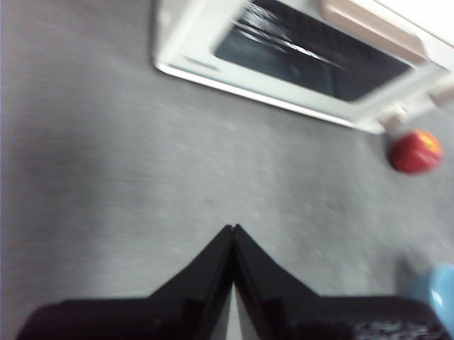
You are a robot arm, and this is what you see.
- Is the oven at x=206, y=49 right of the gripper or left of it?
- left
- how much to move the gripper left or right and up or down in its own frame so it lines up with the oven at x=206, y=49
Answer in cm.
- left by 2.6 cm and up by 7.2 cm
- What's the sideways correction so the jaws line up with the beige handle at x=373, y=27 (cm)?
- right by 12.0 cm
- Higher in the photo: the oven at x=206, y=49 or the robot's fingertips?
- the oven at x=206, y=49
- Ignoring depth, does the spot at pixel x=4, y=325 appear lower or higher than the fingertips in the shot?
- lower
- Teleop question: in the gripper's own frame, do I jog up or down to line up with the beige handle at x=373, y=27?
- up
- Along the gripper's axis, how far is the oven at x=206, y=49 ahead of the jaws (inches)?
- roughly 9.4 in
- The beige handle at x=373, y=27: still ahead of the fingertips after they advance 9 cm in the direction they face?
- yes
